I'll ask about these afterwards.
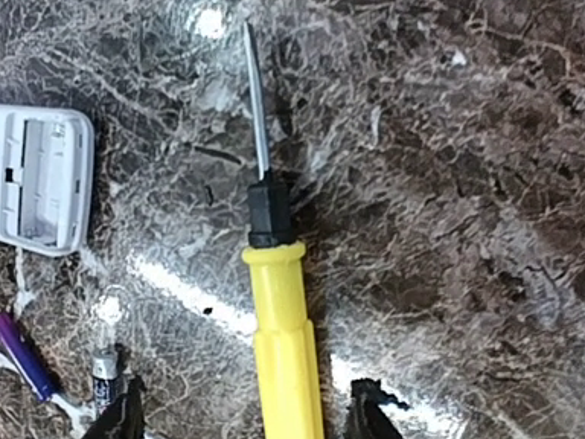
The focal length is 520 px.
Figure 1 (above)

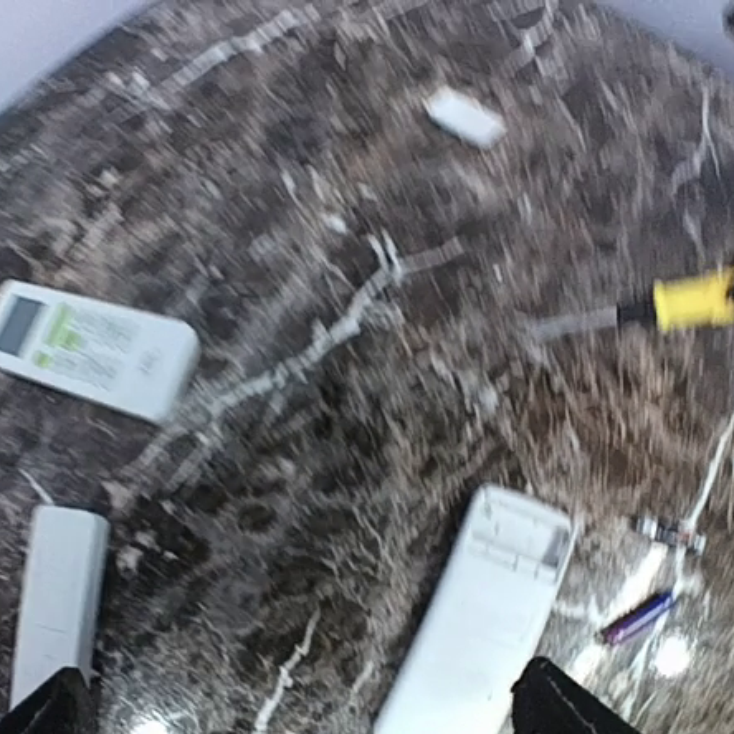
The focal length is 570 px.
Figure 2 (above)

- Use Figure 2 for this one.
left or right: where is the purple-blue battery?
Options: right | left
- right
